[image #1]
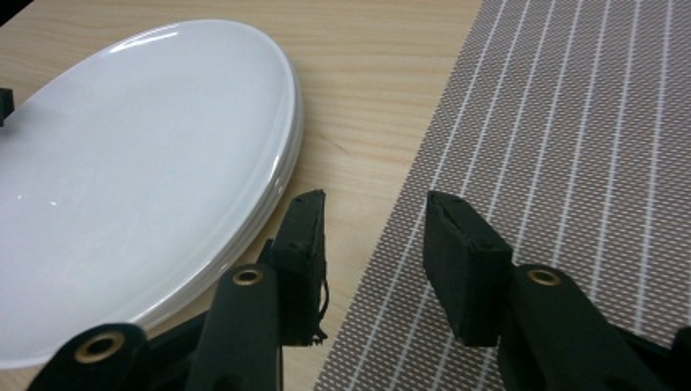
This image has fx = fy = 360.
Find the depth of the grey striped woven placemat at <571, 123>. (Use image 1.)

15.4 cm

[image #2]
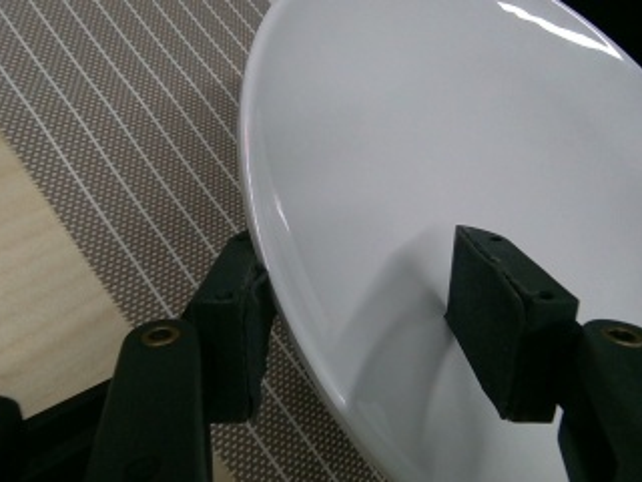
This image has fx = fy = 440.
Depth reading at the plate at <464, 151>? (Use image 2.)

13.6 cm

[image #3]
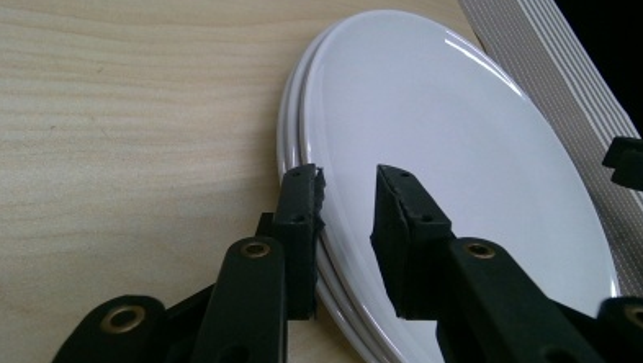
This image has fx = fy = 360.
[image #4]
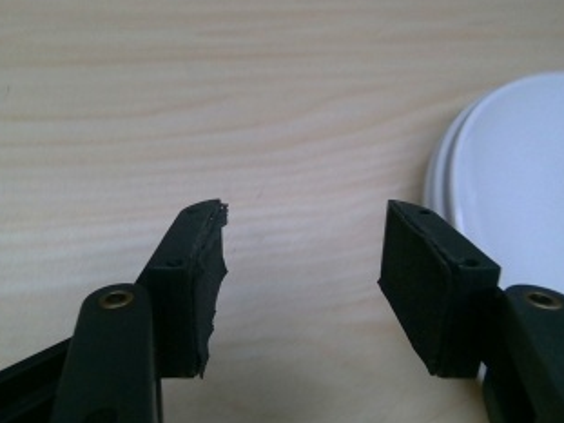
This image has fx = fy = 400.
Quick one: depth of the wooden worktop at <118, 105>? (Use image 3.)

12.2 cm

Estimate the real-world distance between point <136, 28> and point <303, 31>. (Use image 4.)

9.3 cm

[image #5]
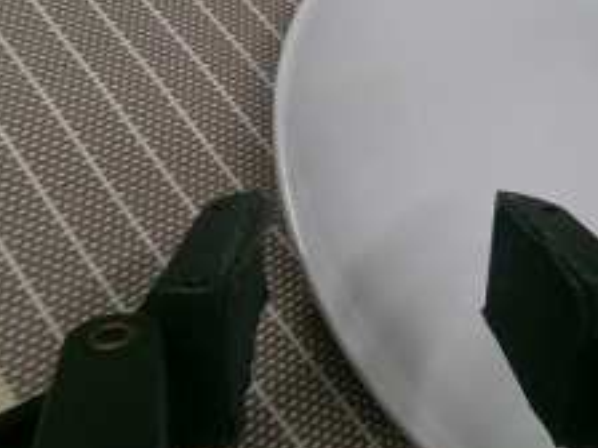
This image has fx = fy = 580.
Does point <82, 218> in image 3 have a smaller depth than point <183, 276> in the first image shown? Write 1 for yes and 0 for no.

1

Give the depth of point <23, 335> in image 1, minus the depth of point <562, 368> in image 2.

8.0 cm

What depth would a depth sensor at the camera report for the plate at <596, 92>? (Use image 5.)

18.3 cm

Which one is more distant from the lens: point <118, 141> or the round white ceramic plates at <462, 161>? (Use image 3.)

The round white ceramic plates at <462, 161>

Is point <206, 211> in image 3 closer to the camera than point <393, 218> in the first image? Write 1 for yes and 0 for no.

1

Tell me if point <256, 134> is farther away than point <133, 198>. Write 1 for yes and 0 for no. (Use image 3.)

1

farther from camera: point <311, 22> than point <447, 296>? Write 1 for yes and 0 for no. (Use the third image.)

1

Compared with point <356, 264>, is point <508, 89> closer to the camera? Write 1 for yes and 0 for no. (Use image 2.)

0

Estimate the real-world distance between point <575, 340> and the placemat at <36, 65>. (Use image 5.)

13.8 cm

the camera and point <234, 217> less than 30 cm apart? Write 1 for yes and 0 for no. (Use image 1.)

1

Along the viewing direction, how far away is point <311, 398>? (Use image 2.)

15.5 cm

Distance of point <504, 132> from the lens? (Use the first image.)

16.0 cm

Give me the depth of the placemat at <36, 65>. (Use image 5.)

14.8 cm

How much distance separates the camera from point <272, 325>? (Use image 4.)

13.7 cm

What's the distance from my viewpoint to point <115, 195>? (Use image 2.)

16.2 cm

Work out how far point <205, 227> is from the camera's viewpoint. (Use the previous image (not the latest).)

8.7 cm

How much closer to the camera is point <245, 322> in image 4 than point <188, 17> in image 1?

16.0 cm

